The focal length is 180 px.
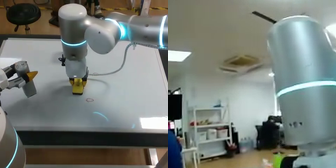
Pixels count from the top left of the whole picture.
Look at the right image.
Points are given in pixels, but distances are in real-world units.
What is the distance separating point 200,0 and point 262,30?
1.349m

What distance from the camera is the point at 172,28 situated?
2.861 meters

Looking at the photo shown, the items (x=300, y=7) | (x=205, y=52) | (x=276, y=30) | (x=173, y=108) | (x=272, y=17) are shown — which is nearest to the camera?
(x=276, y=30)

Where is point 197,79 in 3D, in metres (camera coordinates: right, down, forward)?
(-1.592, -0.180, 5.276)

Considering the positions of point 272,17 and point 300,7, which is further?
point 272,17

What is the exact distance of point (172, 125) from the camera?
240.3 cm

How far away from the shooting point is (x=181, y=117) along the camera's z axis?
2.416 m

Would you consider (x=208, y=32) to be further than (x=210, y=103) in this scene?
No

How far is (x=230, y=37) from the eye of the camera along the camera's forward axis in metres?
3.463

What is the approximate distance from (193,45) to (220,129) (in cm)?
261.1

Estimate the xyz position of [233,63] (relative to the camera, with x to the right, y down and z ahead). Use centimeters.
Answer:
(-49.7, -56.3, 484.9)

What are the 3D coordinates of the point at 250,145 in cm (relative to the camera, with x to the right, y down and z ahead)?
(-5.8, 193.4, 555.9)

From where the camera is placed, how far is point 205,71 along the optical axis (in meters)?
5.260

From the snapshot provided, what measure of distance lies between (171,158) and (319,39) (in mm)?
1664

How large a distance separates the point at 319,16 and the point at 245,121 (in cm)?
400.5

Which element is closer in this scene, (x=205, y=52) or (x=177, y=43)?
(x=177, y=43)

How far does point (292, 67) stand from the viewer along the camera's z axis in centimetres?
23.9

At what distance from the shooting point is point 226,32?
3.251m

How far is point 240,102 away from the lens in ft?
18.964

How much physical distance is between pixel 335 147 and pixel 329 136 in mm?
31

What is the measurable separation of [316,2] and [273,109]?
421.9 cm

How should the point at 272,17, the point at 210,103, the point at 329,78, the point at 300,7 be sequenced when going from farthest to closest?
the point at 210,103 > the point at 272,17 > the point at 300,7 > the point at 329,78

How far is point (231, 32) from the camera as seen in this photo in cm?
327.8
